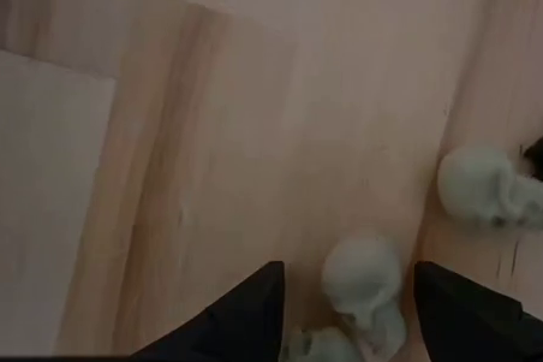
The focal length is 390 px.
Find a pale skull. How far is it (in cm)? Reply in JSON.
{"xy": [364, 280], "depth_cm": 10.0}
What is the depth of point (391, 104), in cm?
11.2
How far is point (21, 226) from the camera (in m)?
0.106
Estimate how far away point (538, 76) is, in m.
0.115
